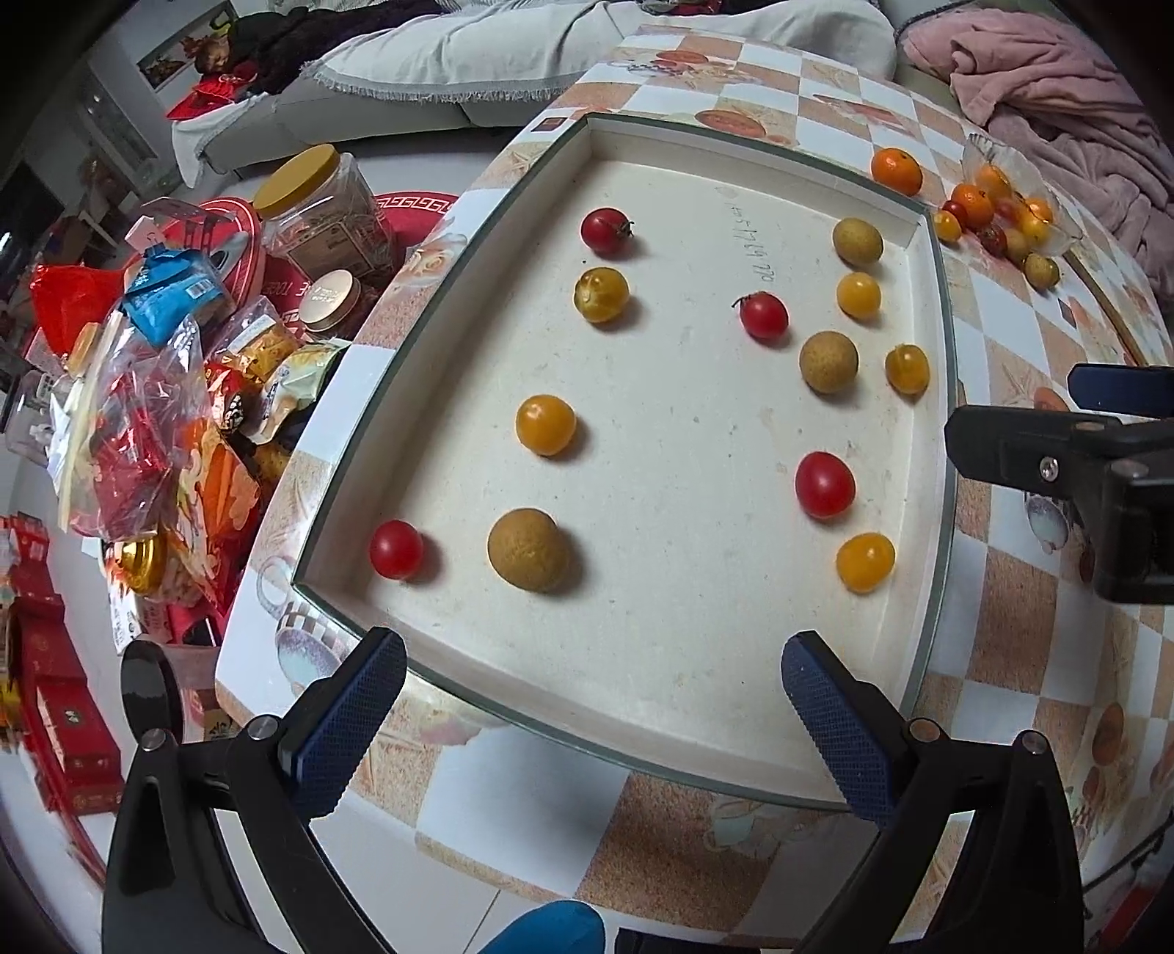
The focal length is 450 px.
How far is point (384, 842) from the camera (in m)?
0.133
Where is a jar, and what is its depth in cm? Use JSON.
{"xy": [315, 207], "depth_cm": 31.8}
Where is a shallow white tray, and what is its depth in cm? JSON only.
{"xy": [650, 664], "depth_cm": 14.7}
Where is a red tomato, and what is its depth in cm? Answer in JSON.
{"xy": [825, 485], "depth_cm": 13.9}
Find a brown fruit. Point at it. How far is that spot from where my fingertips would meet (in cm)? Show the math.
Where the fingertips would meet: pixel (590, 619), depth ≈ 13.1 cm
Brown fruit: pixel (527, 544), depth ≈ 14.0 cm
Forward = object depth − fingertip depth = 14.0 − 13.1 = 0.9 cm
Right of the fingertips ≈ -2.0 cm
Down from the fingertips ≈ -2.1 cm
Total distance = √(forward² + right² + down²) = √(0.9² + (-2.0)² + (-2.1)²) = 3.0 cm
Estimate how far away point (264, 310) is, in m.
0.385
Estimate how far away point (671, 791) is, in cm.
13.4
